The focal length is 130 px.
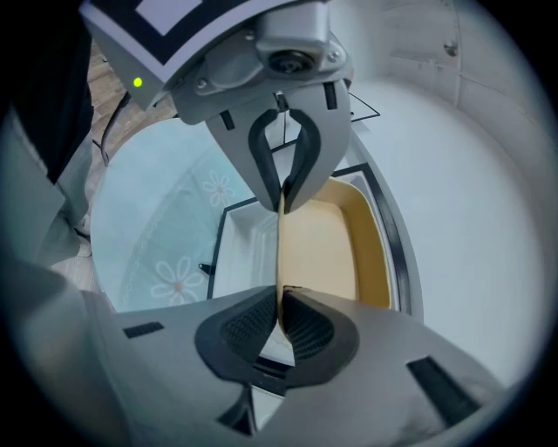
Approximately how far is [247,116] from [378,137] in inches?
55.08

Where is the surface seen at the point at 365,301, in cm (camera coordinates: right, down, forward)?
(11.8, 11.1, 14.6)

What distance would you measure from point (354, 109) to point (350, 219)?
4.872ft

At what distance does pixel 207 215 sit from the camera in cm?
41.4

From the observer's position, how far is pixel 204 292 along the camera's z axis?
33.4 centimetres

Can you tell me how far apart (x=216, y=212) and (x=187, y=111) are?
424 millimetres

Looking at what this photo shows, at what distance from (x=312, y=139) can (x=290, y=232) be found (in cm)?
10.7

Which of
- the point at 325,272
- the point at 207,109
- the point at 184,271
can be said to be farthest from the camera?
the point at 184,271

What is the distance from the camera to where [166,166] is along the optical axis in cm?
29.8

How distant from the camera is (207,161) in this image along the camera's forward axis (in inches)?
17.35

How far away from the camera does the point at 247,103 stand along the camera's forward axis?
6.4 cm

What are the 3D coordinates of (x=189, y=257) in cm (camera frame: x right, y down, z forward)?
(-25.9, 10.4, 32.8)

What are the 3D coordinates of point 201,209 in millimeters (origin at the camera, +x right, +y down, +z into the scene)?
(-257, -36, 396)

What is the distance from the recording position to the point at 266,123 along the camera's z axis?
0.076 meters

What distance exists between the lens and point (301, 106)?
0.065 m

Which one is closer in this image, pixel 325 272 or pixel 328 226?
pixel 325 272

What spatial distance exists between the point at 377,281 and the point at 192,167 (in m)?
0.558

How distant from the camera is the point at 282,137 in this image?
134.3 centimetres

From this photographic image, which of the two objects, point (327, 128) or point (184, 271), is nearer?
point (327, 128)

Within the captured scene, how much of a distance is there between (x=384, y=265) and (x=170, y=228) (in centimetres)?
46.3

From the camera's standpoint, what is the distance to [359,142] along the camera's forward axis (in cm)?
98.8

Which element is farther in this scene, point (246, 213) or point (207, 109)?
point (246, 213)

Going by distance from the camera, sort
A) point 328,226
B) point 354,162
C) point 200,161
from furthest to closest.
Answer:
point 354,162 > point 200,161 > point 328,226
